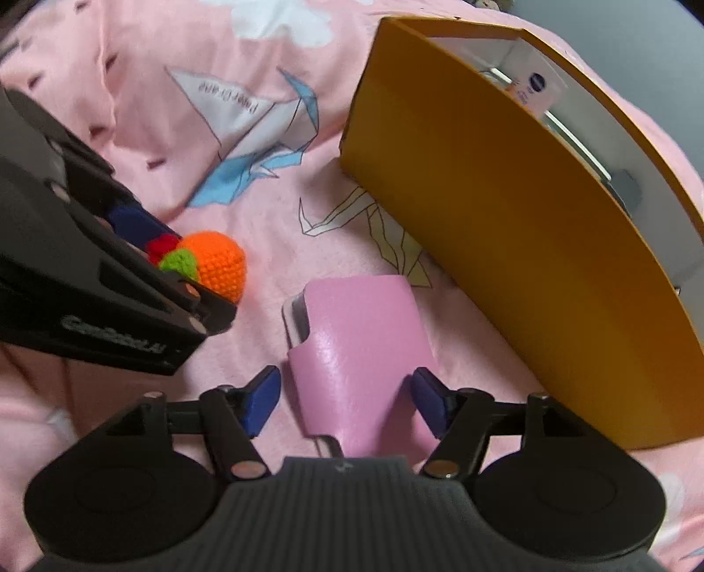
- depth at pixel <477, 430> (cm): 7.1
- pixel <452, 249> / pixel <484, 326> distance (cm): 5.5
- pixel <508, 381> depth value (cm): 18.7
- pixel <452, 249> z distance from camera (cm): 19.7
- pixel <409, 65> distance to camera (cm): 13.6
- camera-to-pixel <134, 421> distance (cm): 6.8
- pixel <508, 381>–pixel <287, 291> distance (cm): 14.8
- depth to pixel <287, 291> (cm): 18.3
